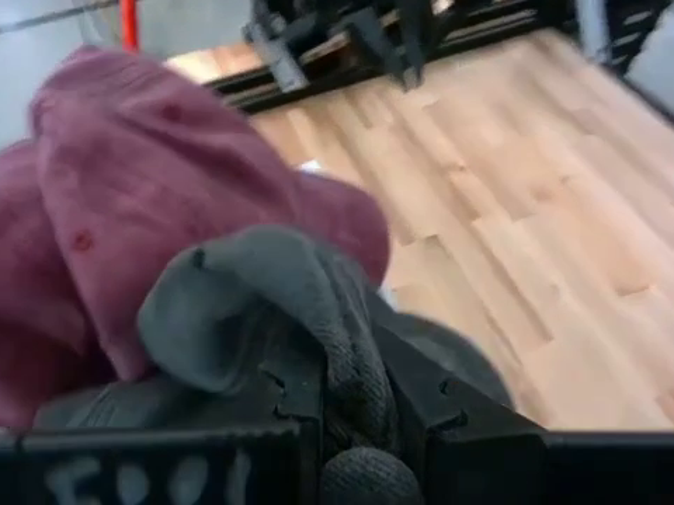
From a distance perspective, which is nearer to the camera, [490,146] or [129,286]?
[129,286]

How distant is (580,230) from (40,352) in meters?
0.530

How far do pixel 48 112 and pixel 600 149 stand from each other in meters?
0.615

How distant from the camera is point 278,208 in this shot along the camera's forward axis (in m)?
0.229

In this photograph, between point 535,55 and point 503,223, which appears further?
point 535,55

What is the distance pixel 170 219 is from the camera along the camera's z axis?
0.183m

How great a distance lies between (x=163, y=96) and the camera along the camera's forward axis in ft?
0.719

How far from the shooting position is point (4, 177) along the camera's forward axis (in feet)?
0.588

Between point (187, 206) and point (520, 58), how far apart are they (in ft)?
2.180

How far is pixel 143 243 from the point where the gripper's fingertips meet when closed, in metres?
0.104

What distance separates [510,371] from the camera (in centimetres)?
43.9

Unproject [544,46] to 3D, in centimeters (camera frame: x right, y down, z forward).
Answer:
(31.2, -31.2, 70.9)

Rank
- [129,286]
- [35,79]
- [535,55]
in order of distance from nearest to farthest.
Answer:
[129,286]
[535,55]
[35,79]

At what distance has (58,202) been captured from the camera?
0.171 meters

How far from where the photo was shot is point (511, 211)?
54.3cm

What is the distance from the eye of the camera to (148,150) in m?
0.194

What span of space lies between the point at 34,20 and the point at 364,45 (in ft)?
8.801

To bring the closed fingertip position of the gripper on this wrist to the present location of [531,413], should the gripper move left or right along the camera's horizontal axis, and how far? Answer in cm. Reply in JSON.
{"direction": "right", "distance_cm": 17.2}

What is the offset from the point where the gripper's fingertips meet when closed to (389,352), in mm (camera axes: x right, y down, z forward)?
(7, -1, -24)

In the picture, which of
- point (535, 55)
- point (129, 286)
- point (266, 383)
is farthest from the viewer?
point (535, 55)

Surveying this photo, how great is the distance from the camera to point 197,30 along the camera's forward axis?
7.152 ft

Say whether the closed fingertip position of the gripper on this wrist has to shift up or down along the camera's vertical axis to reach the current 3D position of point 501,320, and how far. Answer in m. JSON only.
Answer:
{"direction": "down", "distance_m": 0.048}

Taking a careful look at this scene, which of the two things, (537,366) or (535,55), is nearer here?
(537,366)

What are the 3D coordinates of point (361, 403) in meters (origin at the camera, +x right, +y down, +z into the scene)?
(0.004, 0.027, 0.081)

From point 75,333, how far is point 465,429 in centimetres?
19.5

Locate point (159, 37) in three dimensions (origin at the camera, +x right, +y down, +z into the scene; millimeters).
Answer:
(-867, -1050, 2155)

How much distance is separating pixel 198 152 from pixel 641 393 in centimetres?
44.3
